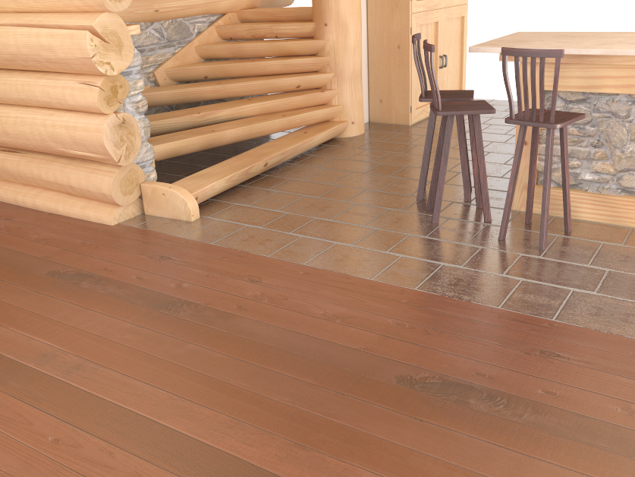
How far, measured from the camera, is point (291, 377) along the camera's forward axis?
10.7 ft

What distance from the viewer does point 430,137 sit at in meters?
5.46

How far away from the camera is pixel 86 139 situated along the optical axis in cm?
522

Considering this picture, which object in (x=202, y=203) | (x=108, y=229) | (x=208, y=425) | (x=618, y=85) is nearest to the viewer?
(x=208, y=425)

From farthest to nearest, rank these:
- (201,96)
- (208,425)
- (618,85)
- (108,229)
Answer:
(201,96) → (108,229) → (618,85) → (208,425)

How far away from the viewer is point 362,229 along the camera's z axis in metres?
5.07

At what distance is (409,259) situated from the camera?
4.52 metres

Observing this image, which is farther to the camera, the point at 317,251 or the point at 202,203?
the point at 202,203

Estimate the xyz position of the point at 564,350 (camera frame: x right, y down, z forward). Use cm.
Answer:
(124, 56, 338)

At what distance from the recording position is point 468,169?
5.74 m

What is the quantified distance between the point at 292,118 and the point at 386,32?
1.88 meters

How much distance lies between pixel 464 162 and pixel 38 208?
3.68 m

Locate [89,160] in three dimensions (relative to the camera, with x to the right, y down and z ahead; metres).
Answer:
(-1.91, -0.65, 5.59)

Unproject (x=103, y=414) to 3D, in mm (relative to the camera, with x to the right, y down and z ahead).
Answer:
(-972, 798, 3058)

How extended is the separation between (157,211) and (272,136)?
2.88 m

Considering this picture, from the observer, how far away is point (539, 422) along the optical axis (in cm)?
286

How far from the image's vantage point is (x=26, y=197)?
19.5ft

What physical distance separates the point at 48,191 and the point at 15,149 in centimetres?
62

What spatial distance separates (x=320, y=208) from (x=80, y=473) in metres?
3.26

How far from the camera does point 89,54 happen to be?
193 inches

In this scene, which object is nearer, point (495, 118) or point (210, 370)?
point (210, 370)

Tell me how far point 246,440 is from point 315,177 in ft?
12.7

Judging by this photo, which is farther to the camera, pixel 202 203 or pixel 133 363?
pixel 202 203
